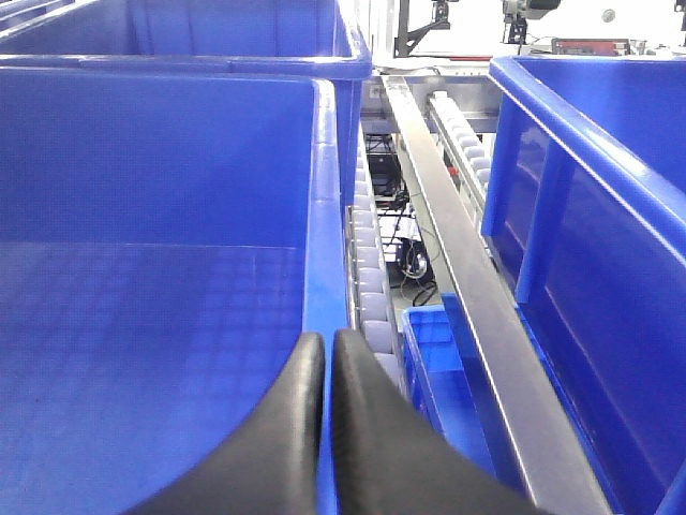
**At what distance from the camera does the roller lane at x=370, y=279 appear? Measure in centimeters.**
48.2 centimeters

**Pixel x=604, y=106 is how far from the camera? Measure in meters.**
0.465 meters

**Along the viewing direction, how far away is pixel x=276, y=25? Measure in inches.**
33.8 inches

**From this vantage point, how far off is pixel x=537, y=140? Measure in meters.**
0.398 meters

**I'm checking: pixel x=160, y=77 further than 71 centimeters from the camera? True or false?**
False

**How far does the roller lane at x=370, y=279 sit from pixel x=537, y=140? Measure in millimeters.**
184 millimeters

